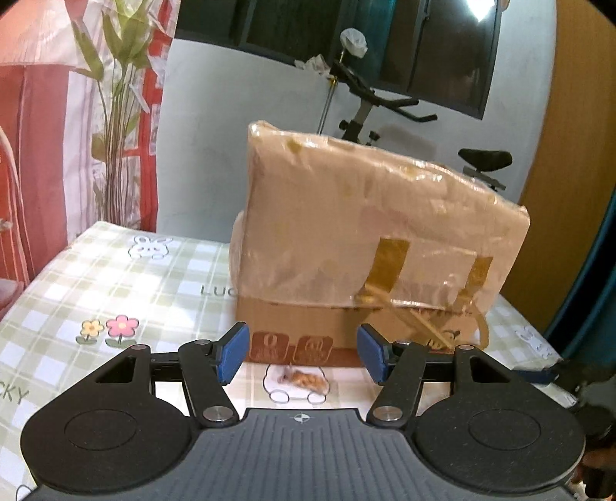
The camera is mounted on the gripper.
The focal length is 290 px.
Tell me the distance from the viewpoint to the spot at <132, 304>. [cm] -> Estimated at 31.9 cm.
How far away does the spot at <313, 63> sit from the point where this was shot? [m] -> The spot at <313, 63> sits about 1.401 m away.
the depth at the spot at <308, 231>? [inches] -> Roughly 8.5 in from the viewpoint.
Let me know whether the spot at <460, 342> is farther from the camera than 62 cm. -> No.
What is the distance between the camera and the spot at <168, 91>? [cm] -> It's 86.4 cm away.
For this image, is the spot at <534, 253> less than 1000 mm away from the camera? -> Yes.
